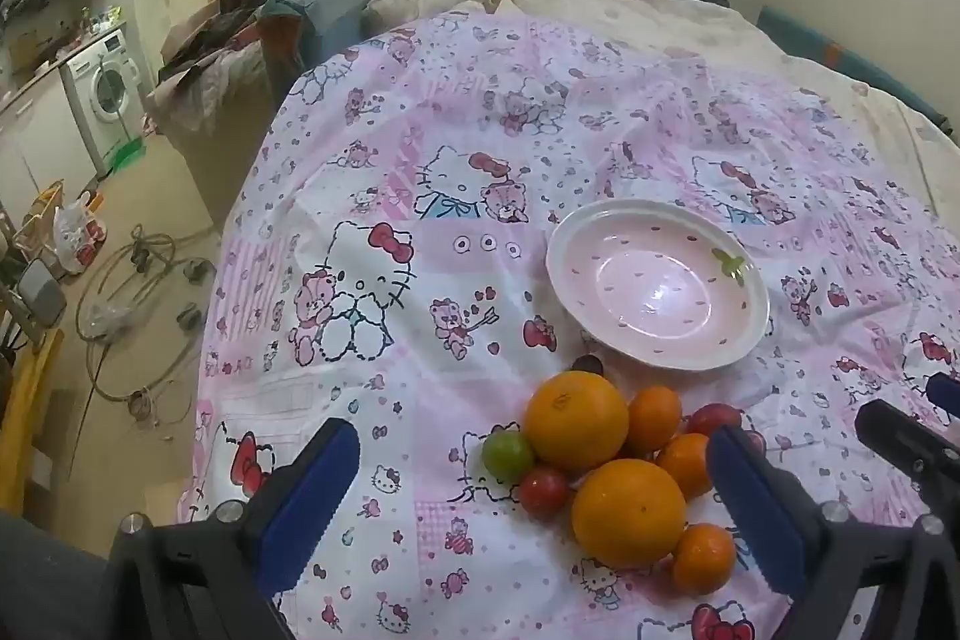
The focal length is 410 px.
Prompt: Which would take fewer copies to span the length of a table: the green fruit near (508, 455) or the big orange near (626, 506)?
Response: The big orange.

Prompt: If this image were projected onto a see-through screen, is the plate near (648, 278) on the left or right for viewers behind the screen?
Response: Left.

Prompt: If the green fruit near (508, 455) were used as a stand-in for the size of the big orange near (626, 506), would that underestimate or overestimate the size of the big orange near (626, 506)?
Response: Underestimate.

